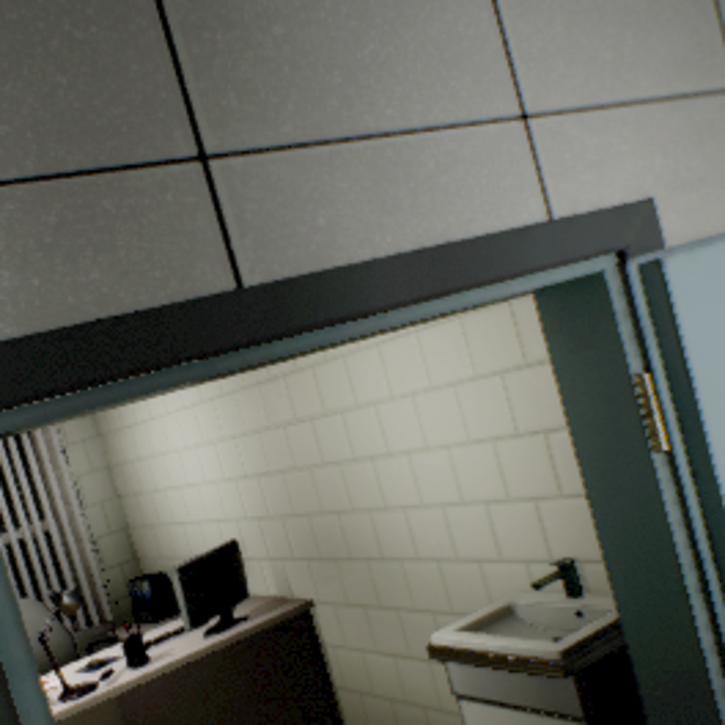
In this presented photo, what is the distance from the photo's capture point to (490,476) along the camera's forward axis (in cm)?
360

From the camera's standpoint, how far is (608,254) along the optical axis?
6.96 feet

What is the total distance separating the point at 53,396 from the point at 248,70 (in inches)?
28.0

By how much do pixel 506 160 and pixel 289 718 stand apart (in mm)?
3593

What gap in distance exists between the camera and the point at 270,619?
4.55 metres

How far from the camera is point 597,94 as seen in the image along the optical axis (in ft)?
7.28

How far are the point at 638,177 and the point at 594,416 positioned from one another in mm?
558

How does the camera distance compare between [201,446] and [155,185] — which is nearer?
[155,185]

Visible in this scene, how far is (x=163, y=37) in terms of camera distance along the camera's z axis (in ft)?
5.00

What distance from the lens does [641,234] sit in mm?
2193

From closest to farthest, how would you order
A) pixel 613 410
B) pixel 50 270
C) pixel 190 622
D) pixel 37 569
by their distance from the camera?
pixel 50 270, pixel 613 410, pixel 190 622, pixel 37 569

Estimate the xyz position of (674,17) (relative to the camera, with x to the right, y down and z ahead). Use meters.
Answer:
(0.72, -0.81, 2.45)

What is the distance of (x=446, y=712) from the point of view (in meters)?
4.10

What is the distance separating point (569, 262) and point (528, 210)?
0.14 metres

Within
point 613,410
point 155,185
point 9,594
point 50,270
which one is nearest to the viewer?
point 9,594

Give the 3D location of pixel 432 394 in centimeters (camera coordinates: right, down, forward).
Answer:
(26, 15, 375)

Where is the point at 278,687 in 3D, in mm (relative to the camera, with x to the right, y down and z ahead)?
(-460, 1785, 4608)

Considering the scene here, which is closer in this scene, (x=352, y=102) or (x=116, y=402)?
(x=116, y=402)

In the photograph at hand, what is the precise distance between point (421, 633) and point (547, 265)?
102 inches

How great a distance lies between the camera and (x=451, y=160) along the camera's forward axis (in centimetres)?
189

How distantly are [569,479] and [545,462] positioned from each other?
11 cm

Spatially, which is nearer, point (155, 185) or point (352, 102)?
point (155, 185)

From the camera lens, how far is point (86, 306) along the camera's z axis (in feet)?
4.40
